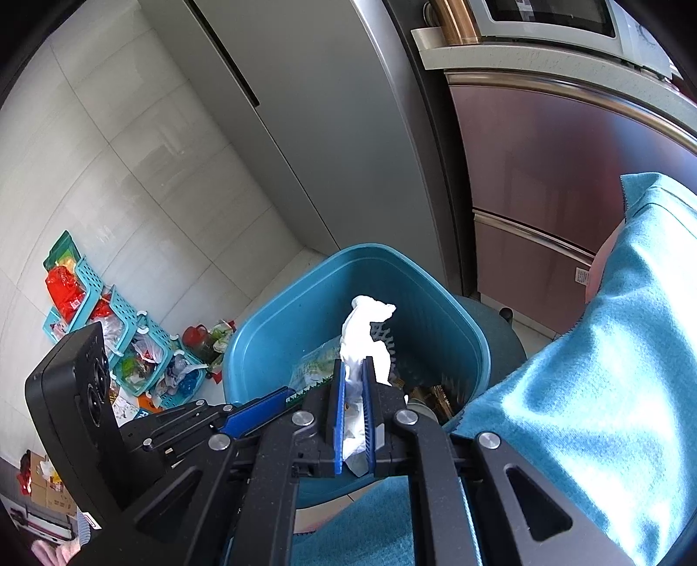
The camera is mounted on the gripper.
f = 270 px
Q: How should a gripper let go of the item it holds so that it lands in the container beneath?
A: Open the jaws above the bin
Q: If you stretched a string from the crumpled white tissue near (366, 327) straight to the spot at pixel (479, 377), how long would it be?
A: 8.0 cm.
Q: Estimate depth: the crumpled white tissue near (366, 327).
A: 14.1 cm.
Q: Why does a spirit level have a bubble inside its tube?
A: The bubble rests between the marks when the surface is level.
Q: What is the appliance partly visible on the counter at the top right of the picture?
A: It appears to be a microwave oven.
Q: Work out which of the spot at pixel (285, 220) and the spot at pixel (416, 297) is closer to the camera.
A: The spot at pixel (416, 297).
Q: How far into the scene is the spot at pixel (479, 377), counting from the camera?
A: 14.9 cm.
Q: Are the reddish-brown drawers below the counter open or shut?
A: Shut
